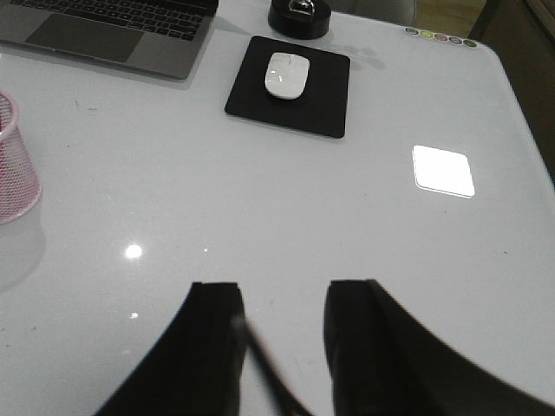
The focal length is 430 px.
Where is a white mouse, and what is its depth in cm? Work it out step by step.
Pixel: (288, 68)
Endpoints: (266, 70), (305, 81)
Size in pixels = sqrt((305 - 266)^2 + (81 - 70)^2) = 41 px
Physical size ≈ 5.8 cm
Distance = focal length * physical size / size in pixels = 430 * 5.8 / 41 = 60.8 cm
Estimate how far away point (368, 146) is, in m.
0.57
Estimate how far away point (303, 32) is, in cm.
71.1
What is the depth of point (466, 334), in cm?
41.3
